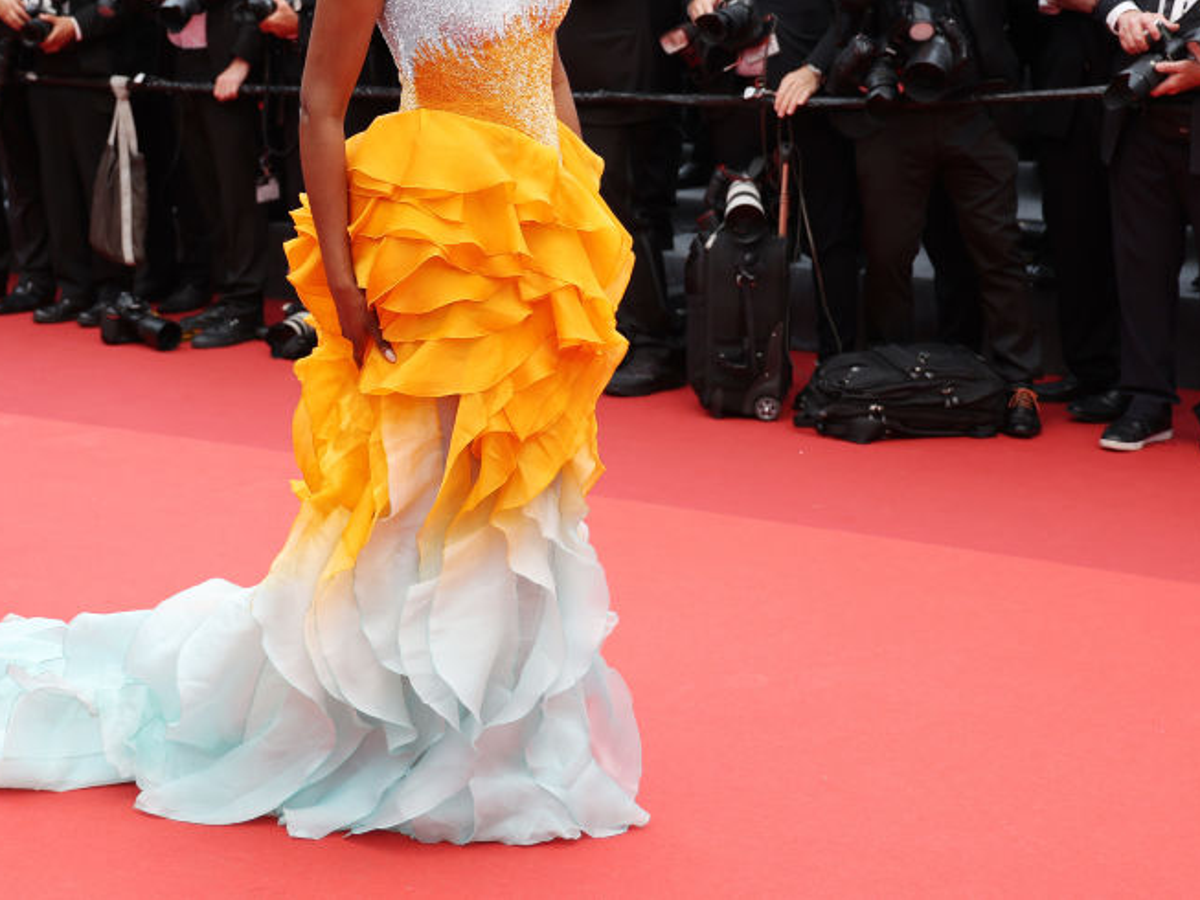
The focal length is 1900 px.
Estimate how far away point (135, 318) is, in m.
7.199
